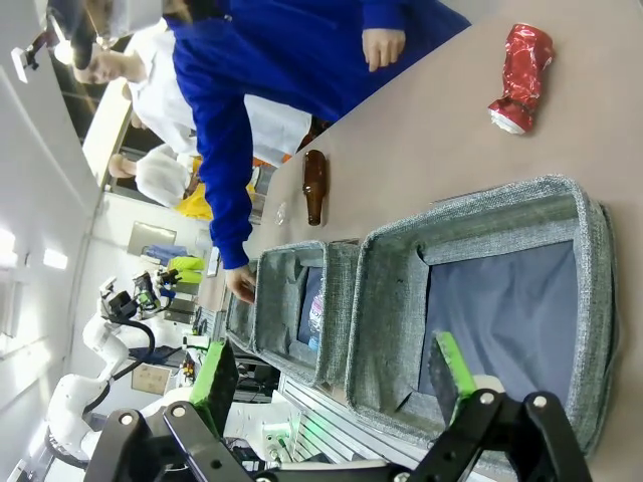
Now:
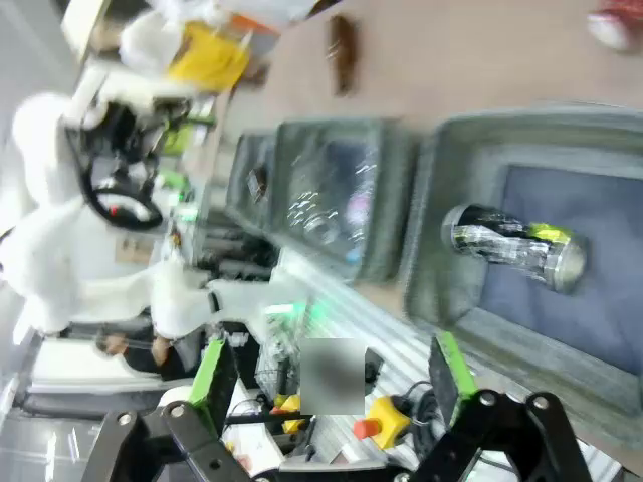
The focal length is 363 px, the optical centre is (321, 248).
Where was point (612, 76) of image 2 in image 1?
[508, 163]
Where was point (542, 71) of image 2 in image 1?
[454, 177]
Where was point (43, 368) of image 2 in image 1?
[53, 479]
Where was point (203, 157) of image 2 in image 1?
[214, 290]
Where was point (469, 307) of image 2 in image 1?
[409, 393]
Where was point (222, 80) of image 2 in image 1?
hidden
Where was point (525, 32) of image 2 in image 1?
[442, 145]
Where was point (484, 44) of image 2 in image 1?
[413, 164]
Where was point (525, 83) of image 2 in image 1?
[443, 191]
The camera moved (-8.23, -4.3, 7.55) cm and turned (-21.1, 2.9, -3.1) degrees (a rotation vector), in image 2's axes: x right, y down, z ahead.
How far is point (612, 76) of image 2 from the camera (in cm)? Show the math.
Same point in image 1: (508, 163)
Lens distortion: too large to triangulate
Depth by eye ≈ 24.2 cm
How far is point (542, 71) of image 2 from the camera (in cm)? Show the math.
Same point in image 1: (454, 177)
Lens distortion: too large to triangulate
Depth by eye ≈ 31.4 cm
